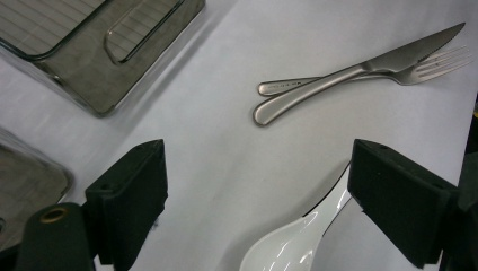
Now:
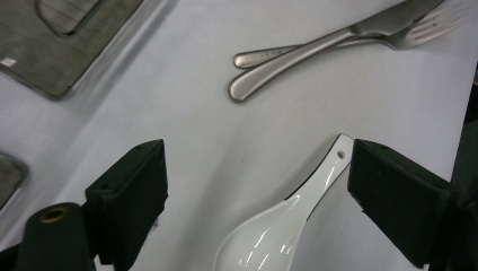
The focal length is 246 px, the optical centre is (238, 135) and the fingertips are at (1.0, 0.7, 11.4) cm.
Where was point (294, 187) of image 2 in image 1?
[311, 205]
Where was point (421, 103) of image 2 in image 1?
[425, 133]
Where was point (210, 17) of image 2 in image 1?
[237, 49]
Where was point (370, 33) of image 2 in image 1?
[379, 69]
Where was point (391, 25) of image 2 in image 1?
[398, 63]
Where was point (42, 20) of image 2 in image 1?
[104, 52]
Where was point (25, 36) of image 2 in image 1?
[89, 65]
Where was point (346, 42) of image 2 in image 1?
[358, 76]
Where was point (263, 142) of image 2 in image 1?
[283, 163]
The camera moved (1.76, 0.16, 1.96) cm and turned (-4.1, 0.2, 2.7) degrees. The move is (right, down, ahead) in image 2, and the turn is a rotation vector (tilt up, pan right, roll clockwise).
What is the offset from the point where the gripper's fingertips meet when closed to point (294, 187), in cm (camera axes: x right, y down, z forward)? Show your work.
Same point in image 1: (311, 205)
Lens distortion: small
Corrected for the turn = (311, 205) rotated by (4.1, -0.2, -2.7) degrees = (312, 183)
Parallax in x = 312 − 294 = 18 px
Pixels from centre = 312 − 238 = 74 px
Depth = (focal length × move right − pixels from centre × move ahead) ÷ parallax = (246 × 1.76 − 74 × 1.96) ÷ 18 = (432.96 − 145.04) ÷ 18 = 287.92 ÷ 18 = 16.0 cm
Right of the camera = (x − centre x) × depth ÷ focal length = (294 − 238) × 16.0 ÷ 246 = 3.6 cm
Down from the camera = (y − centre y) × depth ÷ focal length = (187 − 135) × 16.0 ÷ 246 = 3.4 cm
From the fingertips = (right, down, depth) − fingertips = (3.6, 3.4, 16.0) − (1.0, 0.7, 11.4) = (2.6, 2.7, 4.6) cm
Would closing now pinch that exact spot? no
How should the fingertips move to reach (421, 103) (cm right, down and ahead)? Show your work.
Same point in image 1: (425, 133)
Lens distortion: small
Corrected for the turn = (425, 133) rotated by (4.1, -0.2, -2.7) degrees = (424, 107)
Parallax in y = 107 − 103 = 4 px, too small to triangulate
Depth by eye ≈ 19.5 cm
Right of the camera = (x − centre x) × depth ÷ focal length = (421 − 238) × 19.5 ÷ 246 = 14.5 cm
Down from the camera = (y − centre y) × depth ÷ focal length = (103 − 135) × 19.5 ÷ 246 = -2.5 cm
From the fingertips = (right, down, depth) − fingertips = (14.5, -2.5, 19.5) − (1.0, 0.7, 11.4) = (13.5, -3.2, 8.1) cm
Would closing now pinch that exact spot? no
